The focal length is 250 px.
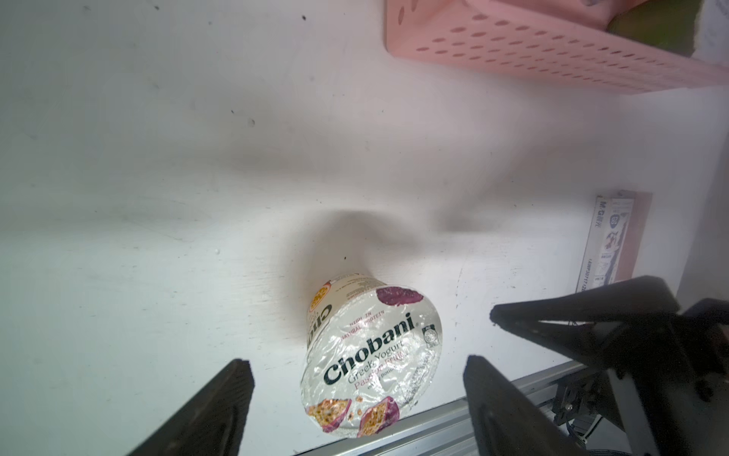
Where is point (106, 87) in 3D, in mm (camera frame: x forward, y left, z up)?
(125, 125, 63)

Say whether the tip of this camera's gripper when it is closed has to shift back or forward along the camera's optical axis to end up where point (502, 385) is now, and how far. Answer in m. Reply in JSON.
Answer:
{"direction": "back", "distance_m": 0.020}

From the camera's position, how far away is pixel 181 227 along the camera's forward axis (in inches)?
5.87

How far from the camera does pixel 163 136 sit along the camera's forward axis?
13.7 centimetres

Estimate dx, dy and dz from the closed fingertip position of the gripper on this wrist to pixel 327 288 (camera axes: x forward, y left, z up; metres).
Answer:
(0.083, 0.023, 0.009)

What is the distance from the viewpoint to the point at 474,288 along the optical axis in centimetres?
25.5

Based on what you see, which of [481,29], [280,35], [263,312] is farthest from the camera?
[263,312]

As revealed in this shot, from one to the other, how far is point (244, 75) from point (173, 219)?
0.087 metres

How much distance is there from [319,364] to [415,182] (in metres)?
0.139

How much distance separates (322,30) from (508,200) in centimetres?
21.1

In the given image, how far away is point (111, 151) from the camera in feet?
0.428

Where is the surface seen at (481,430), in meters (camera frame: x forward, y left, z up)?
(0.085, -0.040, -0.064)

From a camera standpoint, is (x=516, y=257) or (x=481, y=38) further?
(x=516, y=257)

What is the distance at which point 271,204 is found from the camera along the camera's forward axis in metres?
0.166

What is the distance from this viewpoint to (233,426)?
83 millimetres

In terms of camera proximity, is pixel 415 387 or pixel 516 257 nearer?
pixel 415 387

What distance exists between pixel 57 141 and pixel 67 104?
1.7 cm

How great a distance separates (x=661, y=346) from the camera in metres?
0.134

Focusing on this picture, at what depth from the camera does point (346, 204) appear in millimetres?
185

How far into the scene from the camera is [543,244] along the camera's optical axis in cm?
28.5

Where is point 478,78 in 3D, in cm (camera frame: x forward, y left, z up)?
(20.7, -9.5, 11.1)

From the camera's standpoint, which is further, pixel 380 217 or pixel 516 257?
pixel 516 257

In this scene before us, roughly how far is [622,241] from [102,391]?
51.4 centimetres

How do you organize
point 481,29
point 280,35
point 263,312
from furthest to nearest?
point 263,312, point 280,35, point 481,29

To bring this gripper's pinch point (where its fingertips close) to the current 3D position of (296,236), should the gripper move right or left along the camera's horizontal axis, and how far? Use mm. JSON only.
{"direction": "left", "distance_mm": 44}

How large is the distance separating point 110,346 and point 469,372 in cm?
19.3

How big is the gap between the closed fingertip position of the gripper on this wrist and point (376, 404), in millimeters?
73
